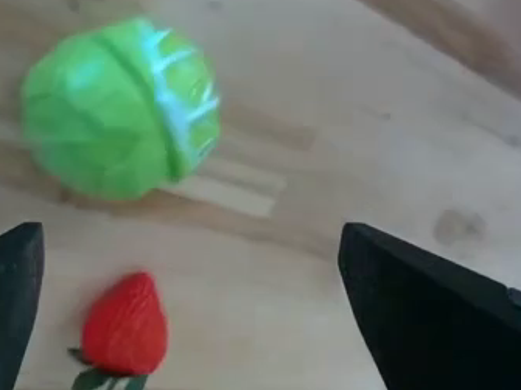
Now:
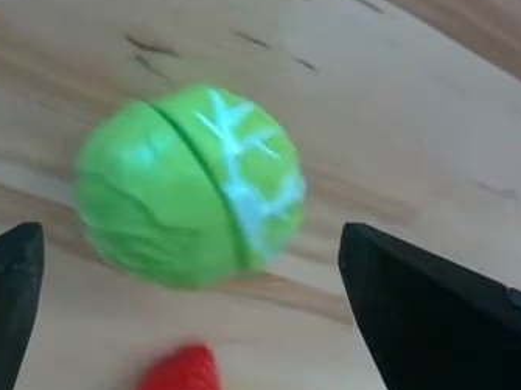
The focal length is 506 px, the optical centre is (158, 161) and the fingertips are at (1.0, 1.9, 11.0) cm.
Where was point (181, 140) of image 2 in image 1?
[113, 59]
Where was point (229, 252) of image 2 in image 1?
[160, 154]
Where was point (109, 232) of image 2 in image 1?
[60, 144]
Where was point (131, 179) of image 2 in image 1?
[75, 94]
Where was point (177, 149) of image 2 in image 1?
[111, 65]
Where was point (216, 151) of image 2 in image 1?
[145, 66]
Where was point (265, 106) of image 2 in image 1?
[180, 33]
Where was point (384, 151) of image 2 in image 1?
[282, 81]
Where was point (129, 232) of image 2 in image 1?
[78, 141]
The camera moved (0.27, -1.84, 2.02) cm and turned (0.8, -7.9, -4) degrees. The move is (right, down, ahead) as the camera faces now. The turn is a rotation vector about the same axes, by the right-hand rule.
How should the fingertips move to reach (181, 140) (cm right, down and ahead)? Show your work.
Match in image 1: (113, 59)
Lens distortion: small
Corrected for the turn = (113, 59) rotated by (-0.8, 7.9, 4) degrees = (190, 66)
Parallax in y = 66 - 140 = -74 px
Pixels from centre = 66 - 161 = -95 px
Depth = (focal length * move down - pixels from centre * move ahead) / parallax = (506 * (-1.84) - (-95) * 2.02) / (-74) = (-931.04 - (-191.9)) / (-74) = -739.14 / (-74) = 10.0 cm
Right of the camera = (x - centre x) * depth / focal length = (181 - 158) * 10.0 / 506 = 0.5 cm
Down from the camera = (y - centre y) * depth / focal length = (140 - 161) * 10.0 / 506 = -0.4 cm
Offset = (right, down, depth) - fingertips = (0.5, -0.4, 10.0) - (1.0, 1.9, 11.0) = (-0.5, -2.3, -1.0) cm
Between the fingers? no
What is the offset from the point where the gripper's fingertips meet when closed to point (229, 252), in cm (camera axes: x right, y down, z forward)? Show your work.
Match in image 1: (160, 154)
Lens distortion: small
Corrected for the turn = (160, 154) rotated by (-0.8, 7.9, 4) degrees = (230, 164)
Parallax in y = 164 - 252 = -88 px
Pixels from centre = 164 - 161 = 3 px
Depth = (focal length * move down - pixels from centre * move ahead) / parallax = (506 * (-1.84) - 3 * 2.02) / (-88) = (-931.04 - 6.06) / (-88) = -937.1 / (-88) = 10.6 cm
Right of the camera = (x - centre x) * depth / focal length = (229 - 158) * 10.6 / 506 = 1.5 cm
Down from the camera = (y - centre y) * depth / focal length = (252 - 161) * 10.6 / 506 = 1.9 cm
Offset = (right, down, depth) - fingertips = (1.5, 1.9, 10.6) - (1.0, 1.9, 11.0) = (0.5, 0.0, -0.4) cm
Between the fingers? yes
